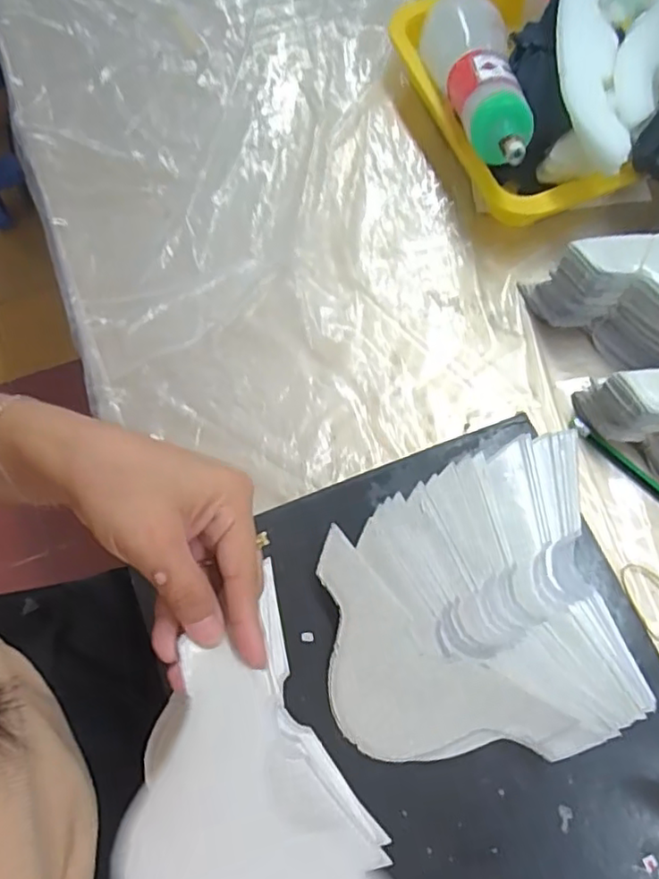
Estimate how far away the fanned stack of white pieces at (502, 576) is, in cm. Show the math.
Opposite edges: (461, 458), (555, 762)
Real span ≈ 19.9 cm
Apparent span = sqrt((555 - 461)^2 + (762 - 458)^2) = 318 px
Focal length ≈ 610 px
Distance = focal length * real span / apparent span = 610 * 19.9 / 318 = 38.2 cm
